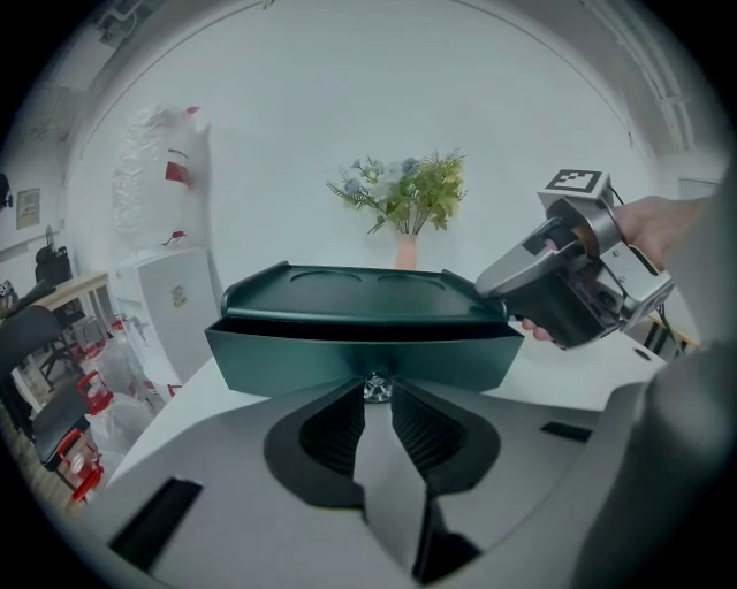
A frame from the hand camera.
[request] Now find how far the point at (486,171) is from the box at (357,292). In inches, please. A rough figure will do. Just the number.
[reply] 24
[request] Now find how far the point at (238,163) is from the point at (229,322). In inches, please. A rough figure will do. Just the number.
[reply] 24
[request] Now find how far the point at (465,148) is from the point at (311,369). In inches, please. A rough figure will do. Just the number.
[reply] 26
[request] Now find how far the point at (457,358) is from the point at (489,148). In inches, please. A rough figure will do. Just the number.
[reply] 26
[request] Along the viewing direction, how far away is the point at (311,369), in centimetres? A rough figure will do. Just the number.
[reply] 12
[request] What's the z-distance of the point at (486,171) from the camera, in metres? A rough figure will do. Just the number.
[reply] 0.43
